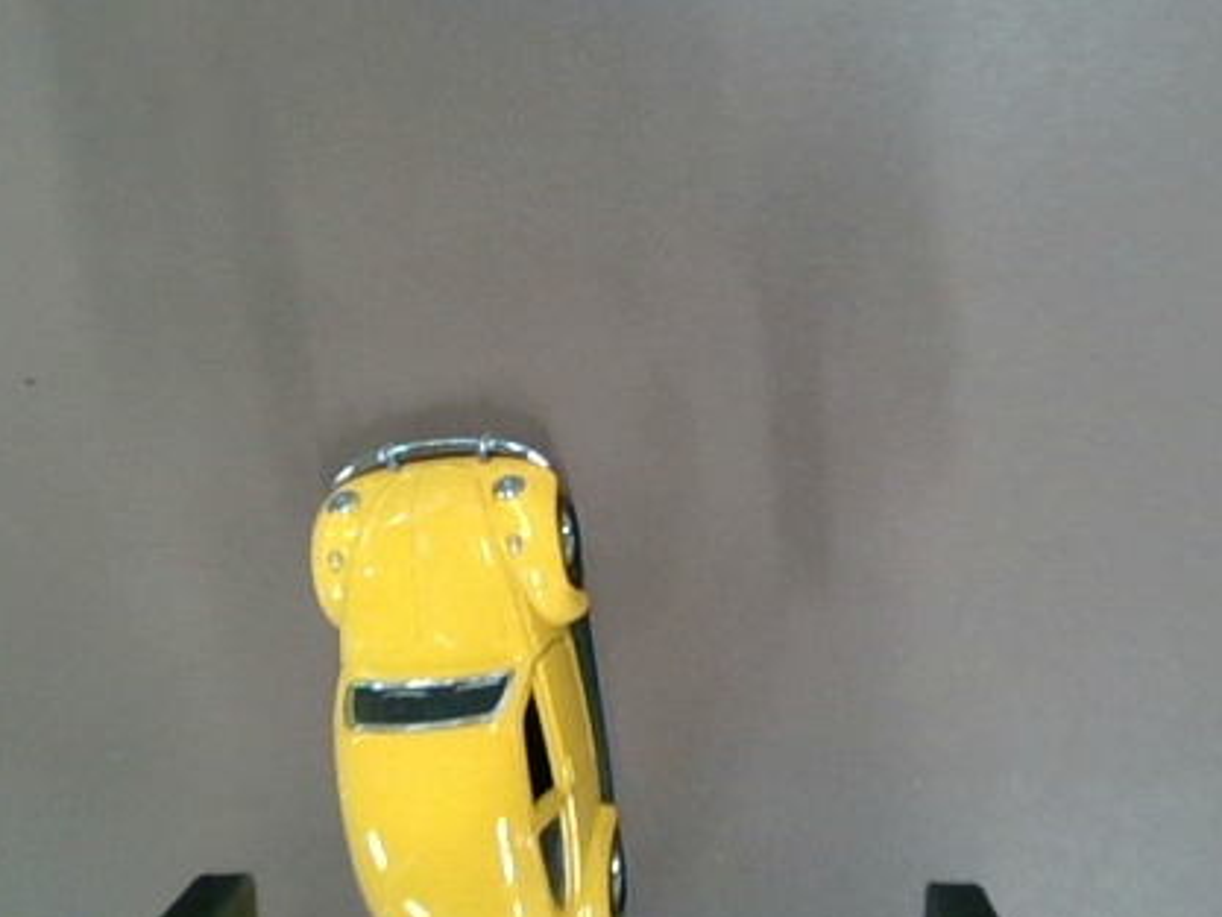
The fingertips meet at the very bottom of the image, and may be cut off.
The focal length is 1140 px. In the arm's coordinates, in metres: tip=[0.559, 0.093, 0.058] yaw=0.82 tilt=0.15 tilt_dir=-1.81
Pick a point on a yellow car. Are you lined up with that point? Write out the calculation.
Yellow car: pixel (476, 789)
Where the gripper would land: (654, 748)
Offset right in the image ≈ -0.025 m
Offset up in the image ≈ 0.007 m (measured in the arm's xy plane; from this camera angle, the point appears below the landing spot)
Image right, in the arm's axes = (cos(yaw), sin(yaw)) = (cos(0.82), sin(0.82)) = (0.682, 0.731)
Image up, in the arm's axes = (-sin(yaw), cos(yaw)) = (-0.731, 0.682)
Move = offset right * image right + offset up * image up = -0.025 * (0.682, 0.731) + 0.007 * (-0.731, 0.682) = (-0.022, -0.014) m
Goal = tip + move = (0.559, 0.093) + (-0.022, -0.014) = (0.537, 0.079) m
Length of the move = sqrt((-0.022)^2 + (-0.014)^2) = 0.026 m
Lined up (within 0.02 m)? 0.026 >= 0.02, so no
